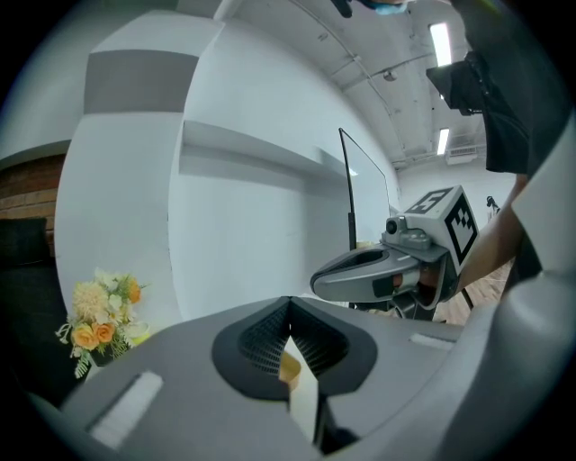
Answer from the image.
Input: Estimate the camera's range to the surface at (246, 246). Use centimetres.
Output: Approximately 63.3 centimetres.
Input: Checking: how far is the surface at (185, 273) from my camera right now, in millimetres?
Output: Looks like 455 millimetres.
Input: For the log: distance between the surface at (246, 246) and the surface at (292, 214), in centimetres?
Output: approx 35.0 centimetres
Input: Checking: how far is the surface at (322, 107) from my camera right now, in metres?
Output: It's roughly 0.909 metres from the lens.
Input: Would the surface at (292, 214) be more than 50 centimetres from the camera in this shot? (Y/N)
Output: Y
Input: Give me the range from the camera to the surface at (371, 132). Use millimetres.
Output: 1935 millimetres, roughly.
